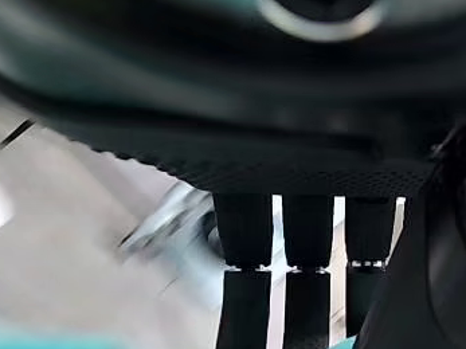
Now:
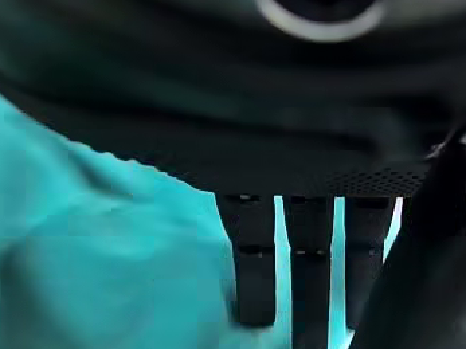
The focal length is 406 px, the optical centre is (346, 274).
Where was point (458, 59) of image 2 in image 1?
on the gripper
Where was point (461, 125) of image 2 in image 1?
on the gripper
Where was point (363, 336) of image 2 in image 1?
on the gripper
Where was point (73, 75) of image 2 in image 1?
on the gripper
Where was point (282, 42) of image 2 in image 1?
on the gripper
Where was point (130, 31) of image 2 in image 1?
on the gripper
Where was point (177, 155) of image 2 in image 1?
on the gripper
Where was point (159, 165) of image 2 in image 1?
on the gripper
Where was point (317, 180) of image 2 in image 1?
on the gripper
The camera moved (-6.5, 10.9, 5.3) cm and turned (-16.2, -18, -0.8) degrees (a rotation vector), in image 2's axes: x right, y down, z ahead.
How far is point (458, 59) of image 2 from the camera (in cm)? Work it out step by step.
In image 1: it moves with the camera, so can't triangulate
Depth: about 4.9 cm
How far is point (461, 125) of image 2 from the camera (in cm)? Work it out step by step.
In image 1: it moves with the camera, so can't triangulate
Depth: about 5.9 cm
